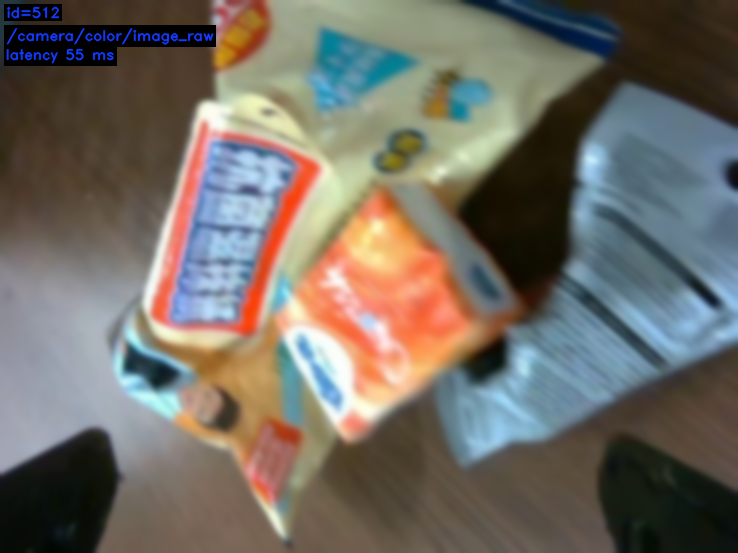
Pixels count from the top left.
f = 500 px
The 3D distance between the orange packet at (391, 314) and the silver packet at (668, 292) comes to 7.5 cm.
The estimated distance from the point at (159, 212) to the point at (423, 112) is 18.0 cm.
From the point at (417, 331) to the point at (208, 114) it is 8.7 cm.
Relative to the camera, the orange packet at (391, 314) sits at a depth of 14.5 cm.
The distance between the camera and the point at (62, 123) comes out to 30.3 cm.
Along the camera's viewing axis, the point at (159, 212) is 26.5 cm out.
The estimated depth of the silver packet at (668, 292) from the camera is 13.5 cm.
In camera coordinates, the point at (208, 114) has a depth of 14.5 cm.
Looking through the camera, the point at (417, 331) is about 14.0 cm away.
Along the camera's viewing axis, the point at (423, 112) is 13.9 cm out.
